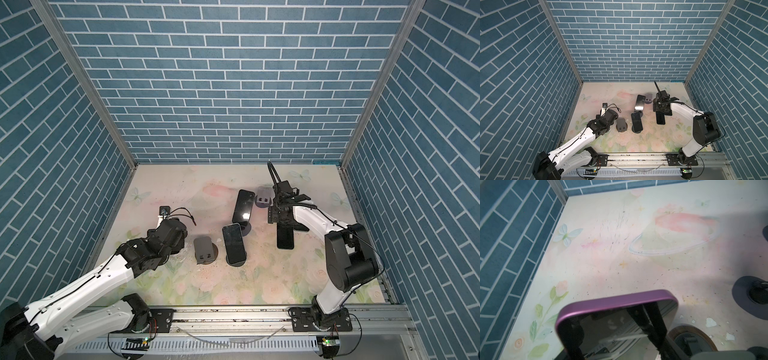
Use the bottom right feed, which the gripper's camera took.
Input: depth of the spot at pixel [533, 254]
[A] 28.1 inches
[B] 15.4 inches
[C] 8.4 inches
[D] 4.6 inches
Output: [B] 15.4 inches
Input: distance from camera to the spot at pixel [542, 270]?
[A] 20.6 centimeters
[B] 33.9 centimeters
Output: [B] 33.9 centimeters
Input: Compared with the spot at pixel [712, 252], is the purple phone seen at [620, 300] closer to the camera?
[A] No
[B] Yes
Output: [B] Yes
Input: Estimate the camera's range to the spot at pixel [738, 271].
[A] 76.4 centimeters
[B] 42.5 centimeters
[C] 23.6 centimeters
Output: [C] 23.6 centimeters
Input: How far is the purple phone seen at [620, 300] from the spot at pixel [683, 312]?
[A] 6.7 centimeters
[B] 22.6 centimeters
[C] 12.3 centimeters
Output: [B] 22.6 centimeters
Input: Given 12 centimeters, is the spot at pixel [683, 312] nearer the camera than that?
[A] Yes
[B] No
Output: [B] No
